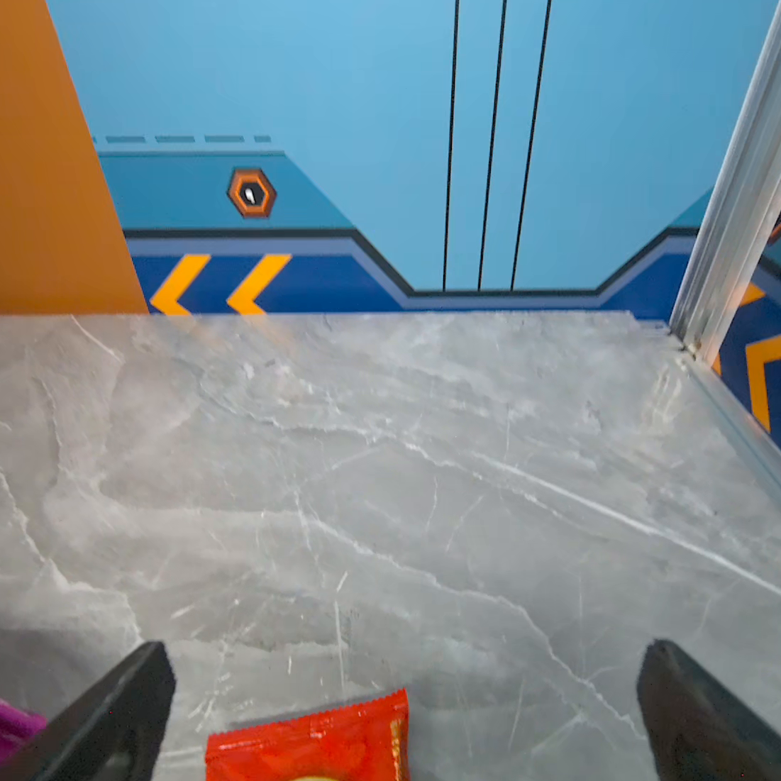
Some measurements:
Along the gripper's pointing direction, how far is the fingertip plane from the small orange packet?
44 millimeters
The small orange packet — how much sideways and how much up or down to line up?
37 millimeters to the left, then 122 millimeters down
